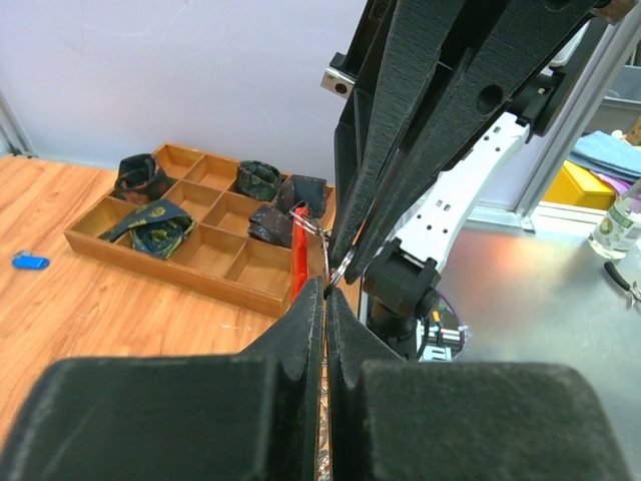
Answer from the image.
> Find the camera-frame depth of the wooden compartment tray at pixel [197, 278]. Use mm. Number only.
539
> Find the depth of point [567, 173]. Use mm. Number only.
1077
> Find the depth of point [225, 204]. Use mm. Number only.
666
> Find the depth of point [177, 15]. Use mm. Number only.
589
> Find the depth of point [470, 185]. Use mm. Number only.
442
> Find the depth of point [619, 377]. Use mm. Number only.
531
